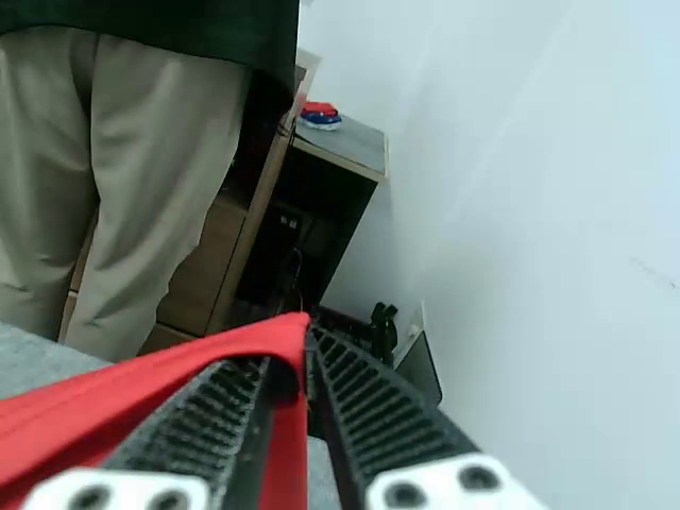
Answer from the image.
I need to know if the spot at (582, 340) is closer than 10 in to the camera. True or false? false
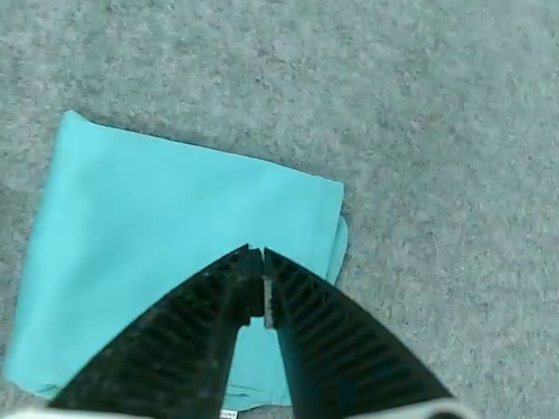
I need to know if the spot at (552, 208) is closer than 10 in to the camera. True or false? false
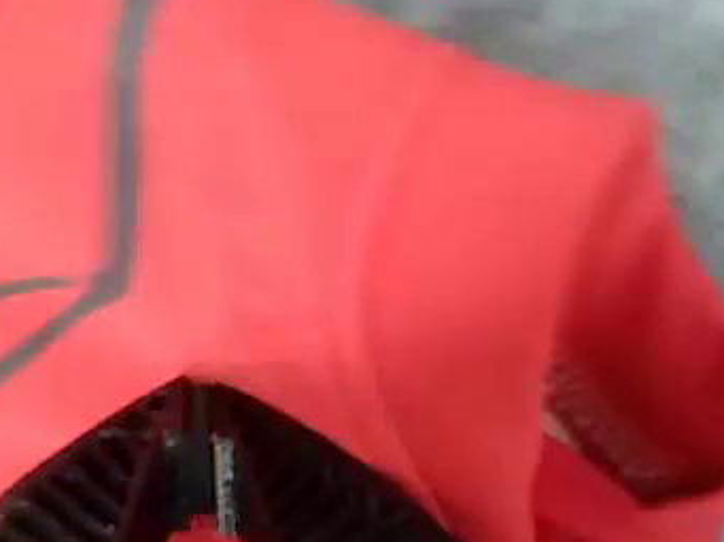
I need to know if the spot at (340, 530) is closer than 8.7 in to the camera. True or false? true
